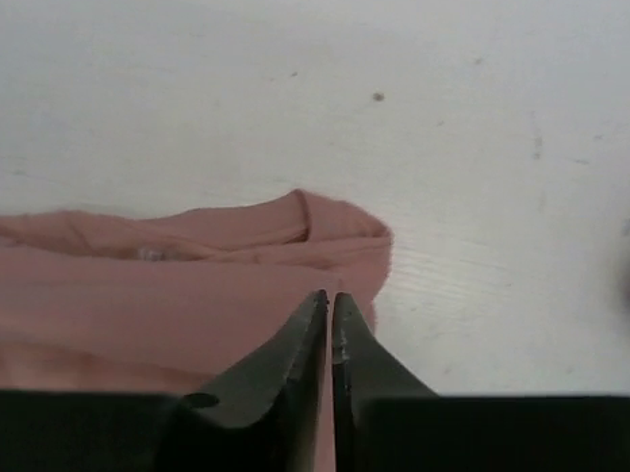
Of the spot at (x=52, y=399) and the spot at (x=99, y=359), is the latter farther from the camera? yes
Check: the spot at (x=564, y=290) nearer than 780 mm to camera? yes
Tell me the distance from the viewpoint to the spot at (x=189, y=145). 335 mm
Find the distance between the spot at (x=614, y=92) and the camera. 355 mm
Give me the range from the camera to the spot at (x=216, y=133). 337 mm
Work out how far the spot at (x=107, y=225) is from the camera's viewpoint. 324 mm
